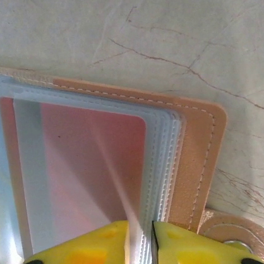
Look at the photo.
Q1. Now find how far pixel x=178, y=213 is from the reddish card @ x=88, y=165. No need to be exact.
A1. 0.04 meters

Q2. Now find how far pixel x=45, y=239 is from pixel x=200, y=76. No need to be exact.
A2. 0.10 meters

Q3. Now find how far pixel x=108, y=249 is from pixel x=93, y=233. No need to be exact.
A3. 0.01 meters

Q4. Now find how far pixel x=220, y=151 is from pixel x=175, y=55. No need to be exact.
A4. 0.04 meters

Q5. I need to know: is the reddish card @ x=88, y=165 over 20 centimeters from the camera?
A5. no

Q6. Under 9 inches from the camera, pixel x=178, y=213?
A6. yes

